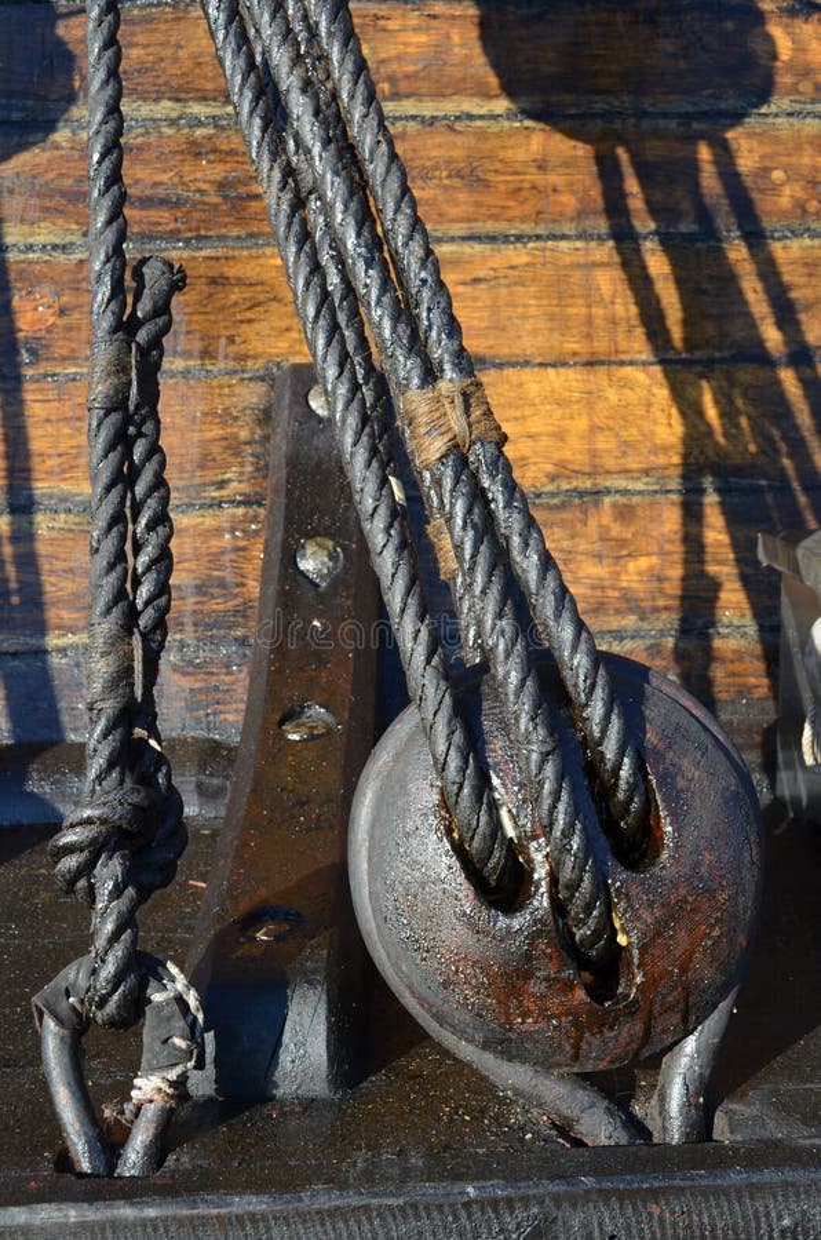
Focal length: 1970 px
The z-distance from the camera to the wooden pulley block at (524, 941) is 86cm.
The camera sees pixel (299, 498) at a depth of 124cm.
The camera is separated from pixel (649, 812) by 88cm.
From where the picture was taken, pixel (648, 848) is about 88cm away.
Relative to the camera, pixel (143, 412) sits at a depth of 94cm.
